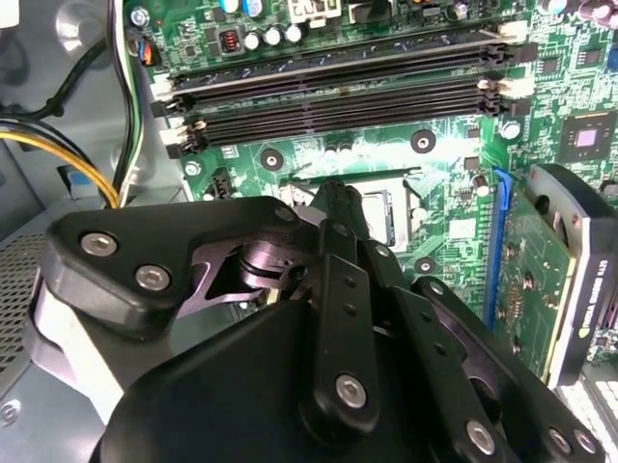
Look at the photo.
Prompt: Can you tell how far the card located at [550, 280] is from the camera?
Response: ~141 millimetres

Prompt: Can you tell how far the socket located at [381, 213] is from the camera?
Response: ~201 millimetres

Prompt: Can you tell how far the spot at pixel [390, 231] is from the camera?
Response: ~207 millimetres

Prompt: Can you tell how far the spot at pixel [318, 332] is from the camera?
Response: ~74 millimetres

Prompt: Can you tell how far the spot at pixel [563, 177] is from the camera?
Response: ~144 millimetres

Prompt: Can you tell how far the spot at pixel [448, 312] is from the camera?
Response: ~111 millimetres

